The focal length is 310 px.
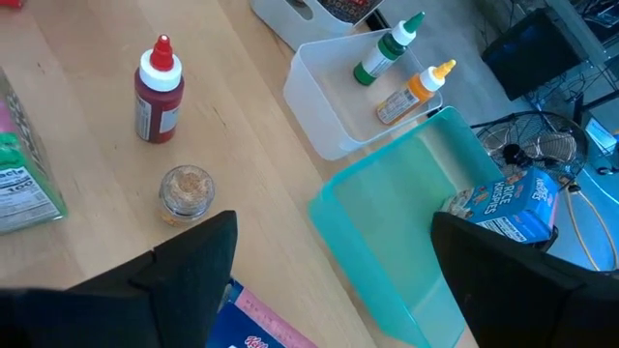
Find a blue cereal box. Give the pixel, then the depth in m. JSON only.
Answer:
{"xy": [266, 327], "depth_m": 0.158}

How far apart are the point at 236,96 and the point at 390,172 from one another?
218mm

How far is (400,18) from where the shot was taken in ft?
7.172

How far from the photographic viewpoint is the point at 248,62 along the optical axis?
380 mm

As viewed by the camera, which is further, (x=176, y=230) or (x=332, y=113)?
(x=332, y=113)

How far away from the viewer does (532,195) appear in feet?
1.049

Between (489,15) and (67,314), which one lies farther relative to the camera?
(489,15)

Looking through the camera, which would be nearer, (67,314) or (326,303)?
(67,314)

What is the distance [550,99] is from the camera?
2675 millimetres

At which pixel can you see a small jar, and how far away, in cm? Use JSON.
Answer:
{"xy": [186, 193], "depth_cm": 23.2}

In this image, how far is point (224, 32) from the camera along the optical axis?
0.381m

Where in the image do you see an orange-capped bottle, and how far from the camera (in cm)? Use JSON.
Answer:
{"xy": [414, 95], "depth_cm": 39.1}

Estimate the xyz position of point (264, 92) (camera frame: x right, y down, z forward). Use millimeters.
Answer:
(-52, -94, 374)

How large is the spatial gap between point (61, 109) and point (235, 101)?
157mm

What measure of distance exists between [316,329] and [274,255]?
0.262 ft

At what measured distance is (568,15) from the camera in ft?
6.966

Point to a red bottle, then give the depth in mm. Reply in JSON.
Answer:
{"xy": [158, 89], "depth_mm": 225}

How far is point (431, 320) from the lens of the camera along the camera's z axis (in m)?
0.358

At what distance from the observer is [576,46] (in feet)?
6.942

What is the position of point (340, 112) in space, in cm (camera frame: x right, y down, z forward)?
(4.3, -7.9, 41.8)

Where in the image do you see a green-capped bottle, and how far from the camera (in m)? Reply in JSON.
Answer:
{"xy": [387, 48], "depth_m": 0.400}

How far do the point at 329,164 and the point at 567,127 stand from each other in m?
1.721
